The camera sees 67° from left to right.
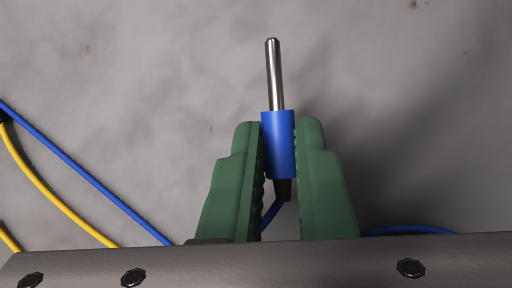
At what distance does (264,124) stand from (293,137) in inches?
0.51

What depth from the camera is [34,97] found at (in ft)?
0.768

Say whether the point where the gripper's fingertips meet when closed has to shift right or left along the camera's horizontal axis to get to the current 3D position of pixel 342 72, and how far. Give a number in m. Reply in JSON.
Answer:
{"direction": "right", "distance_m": 0.038}

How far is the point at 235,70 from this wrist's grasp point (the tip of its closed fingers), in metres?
0.072

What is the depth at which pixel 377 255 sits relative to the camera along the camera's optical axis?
0.232 ft

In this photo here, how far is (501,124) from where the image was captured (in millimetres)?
207

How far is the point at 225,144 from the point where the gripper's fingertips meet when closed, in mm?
66

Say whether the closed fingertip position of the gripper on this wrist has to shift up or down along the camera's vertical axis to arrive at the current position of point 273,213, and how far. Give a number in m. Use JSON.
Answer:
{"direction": "down", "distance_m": 0.031}

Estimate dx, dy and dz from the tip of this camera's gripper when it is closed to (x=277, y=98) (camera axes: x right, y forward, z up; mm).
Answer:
(-1, -7, 17)

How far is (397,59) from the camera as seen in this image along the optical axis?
0.689 ft

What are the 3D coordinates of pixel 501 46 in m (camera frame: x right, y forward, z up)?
(0.130, 0.204, 0.052)

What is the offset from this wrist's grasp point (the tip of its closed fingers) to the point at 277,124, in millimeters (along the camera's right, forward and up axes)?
(-1, -10, 6)

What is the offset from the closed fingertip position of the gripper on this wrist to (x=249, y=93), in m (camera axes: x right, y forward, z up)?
(-0.014, 0.056, 0.027)

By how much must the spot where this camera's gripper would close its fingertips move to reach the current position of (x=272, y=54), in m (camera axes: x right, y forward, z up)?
(-0.003, -0.008, 0.034)

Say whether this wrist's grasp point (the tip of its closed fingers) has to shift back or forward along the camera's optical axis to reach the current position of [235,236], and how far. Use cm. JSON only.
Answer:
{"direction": "back", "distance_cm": 6.5}

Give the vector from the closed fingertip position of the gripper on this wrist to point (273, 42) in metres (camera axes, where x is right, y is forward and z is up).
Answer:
(-0.003, -0.008, 0.039)

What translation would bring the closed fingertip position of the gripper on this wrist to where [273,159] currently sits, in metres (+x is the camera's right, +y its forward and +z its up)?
(-0.003, -0.008, -0.008)

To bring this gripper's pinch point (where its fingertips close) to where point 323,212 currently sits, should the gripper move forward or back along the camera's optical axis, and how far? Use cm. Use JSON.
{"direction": "back", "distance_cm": 6.2}

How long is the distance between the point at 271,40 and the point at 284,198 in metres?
0.065
